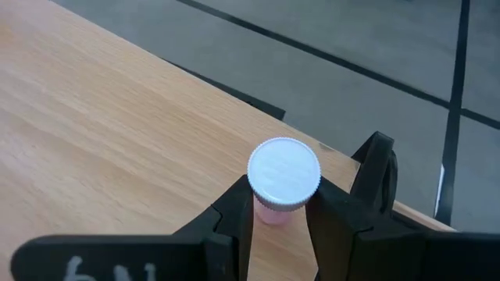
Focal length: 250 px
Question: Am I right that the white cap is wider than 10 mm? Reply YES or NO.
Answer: YES

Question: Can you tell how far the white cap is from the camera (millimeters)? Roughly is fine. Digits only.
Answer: 87

